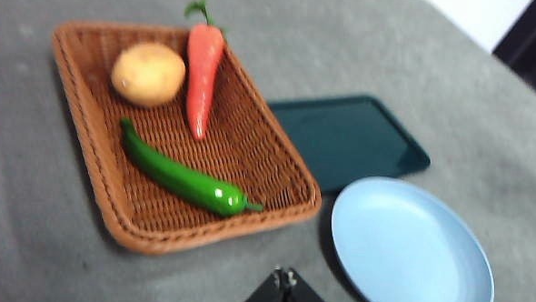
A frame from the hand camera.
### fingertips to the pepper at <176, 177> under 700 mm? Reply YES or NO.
YES

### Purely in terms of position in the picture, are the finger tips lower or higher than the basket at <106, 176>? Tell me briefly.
In the picture, the finger tips appear lower than the basket at <106, 176>.

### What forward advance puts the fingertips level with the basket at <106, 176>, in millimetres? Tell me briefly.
About 210 mm along the axis.

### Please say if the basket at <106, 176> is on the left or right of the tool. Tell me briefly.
left

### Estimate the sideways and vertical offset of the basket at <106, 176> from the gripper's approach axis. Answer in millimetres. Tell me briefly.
Shift 146 mm to the left and 30 mm down.

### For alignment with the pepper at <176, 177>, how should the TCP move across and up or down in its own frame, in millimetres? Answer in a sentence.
The gripper should go 101 mm to the left and 45 mm down.

